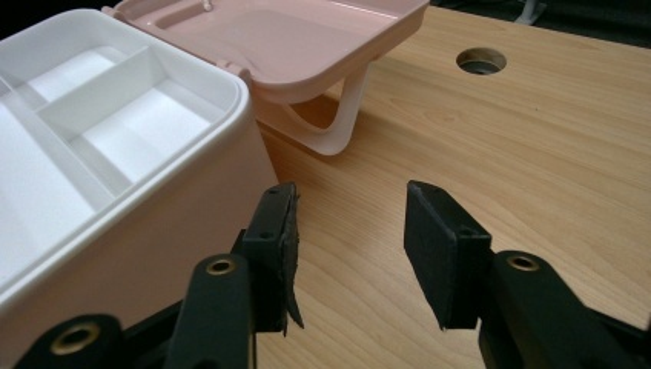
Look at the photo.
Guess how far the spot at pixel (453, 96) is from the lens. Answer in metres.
0.329 m
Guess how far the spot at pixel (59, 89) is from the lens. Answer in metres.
0.239 m
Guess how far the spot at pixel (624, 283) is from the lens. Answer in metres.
0.205 m
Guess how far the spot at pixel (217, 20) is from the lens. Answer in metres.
0.300 m
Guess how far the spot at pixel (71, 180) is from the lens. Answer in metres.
0.178 m
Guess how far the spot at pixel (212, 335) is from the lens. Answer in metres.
0.051 m
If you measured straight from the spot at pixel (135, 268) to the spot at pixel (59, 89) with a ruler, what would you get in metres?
0.175 m
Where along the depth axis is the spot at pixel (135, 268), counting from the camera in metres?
0.148 m
